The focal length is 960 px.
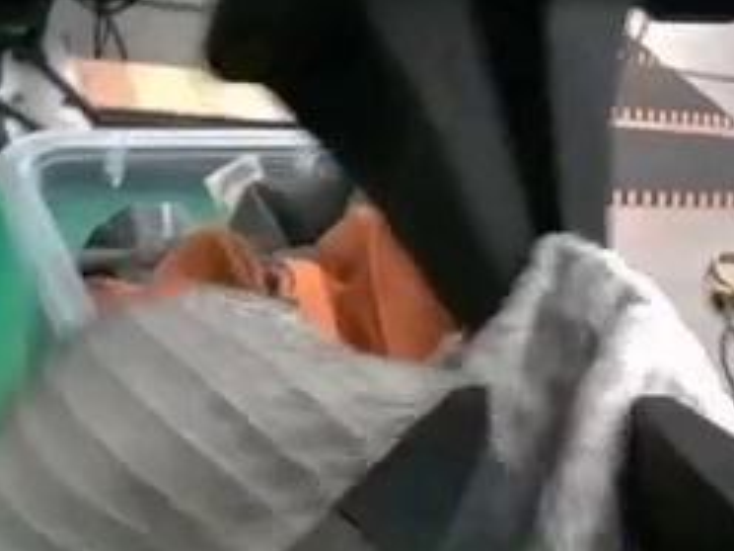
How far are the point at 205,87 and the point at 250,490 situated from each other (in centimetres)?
69.6

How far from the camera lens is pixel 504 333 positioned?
119 mm

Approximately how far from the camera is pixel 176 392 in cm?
12.8

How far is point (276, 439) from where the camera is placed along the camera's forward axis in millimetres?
120

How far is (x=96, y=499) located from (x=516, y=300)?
5.8 cm

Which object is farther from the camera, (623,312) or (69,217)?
(69,217)

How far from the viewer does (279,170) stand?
425mm

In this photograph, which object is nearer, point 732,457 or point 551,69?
point 732,457

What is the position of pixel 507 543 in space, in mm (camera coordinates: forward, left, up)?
(96, -14, -27)

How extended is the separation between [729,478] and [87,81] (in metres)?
0.707

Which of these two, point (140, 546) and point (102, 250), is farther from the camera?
point (102, 250)

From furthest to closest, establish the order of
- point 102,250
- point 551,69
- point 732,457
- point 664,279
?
point 664,279, point 102,250, point 551,69, point 732,457

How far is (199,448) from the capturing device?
0.402ft

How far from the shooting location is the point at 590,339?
0.367 ft

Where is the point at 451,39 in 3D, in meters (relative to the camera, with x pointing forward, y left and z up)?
(0.139, -0.013, 0.035)

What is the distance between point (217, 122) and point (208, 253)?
45.1 centimetres

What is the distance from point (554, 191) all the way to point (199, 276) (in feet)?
0.575

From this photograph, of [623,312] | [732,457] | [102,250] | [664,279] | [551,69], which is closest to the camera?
[732,457]

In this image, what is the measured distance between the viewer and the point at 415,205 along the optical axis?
141 millimetres

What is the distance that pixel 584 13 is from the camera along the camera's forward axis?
0.481ft

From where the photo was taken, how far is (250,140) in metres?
0.424

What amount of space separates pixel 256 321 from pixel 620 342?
0.053 metres

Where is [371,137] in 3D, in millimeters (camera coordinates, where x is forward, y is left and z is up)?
(145, -1, 21)
